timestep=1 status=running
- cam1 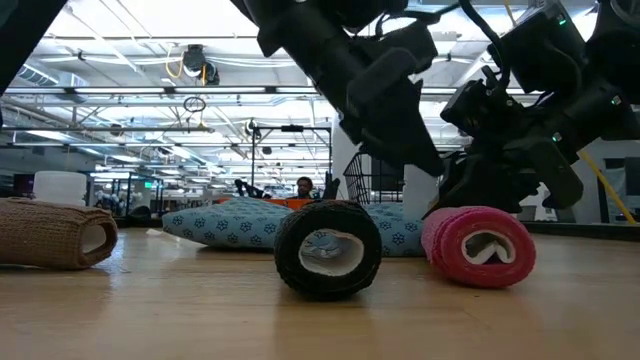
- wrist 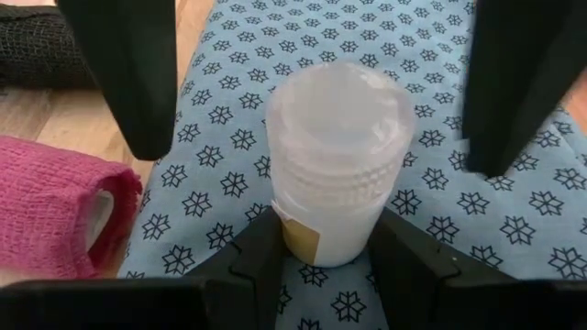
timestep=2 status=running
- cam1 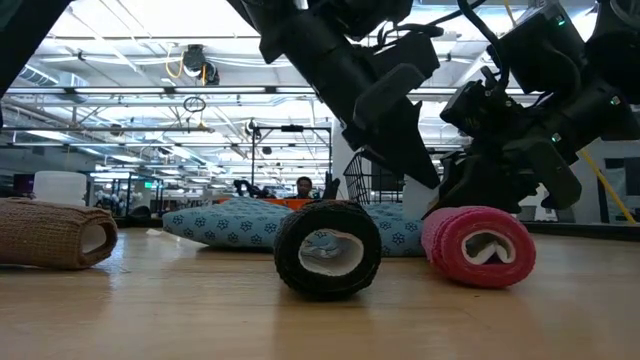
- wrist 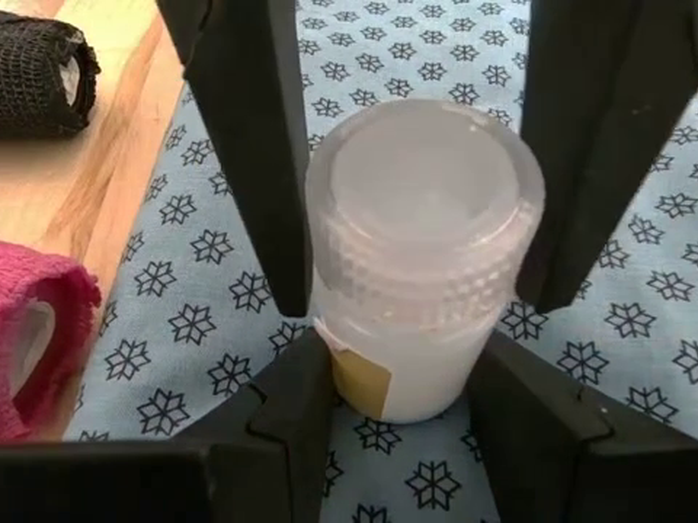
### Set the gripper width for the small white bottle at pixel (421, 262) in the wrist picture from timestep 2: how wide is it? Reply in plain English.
The small white bottle at pixel (421, 262) in the wrist picture from timestep 2 measures 3.0 cm across.

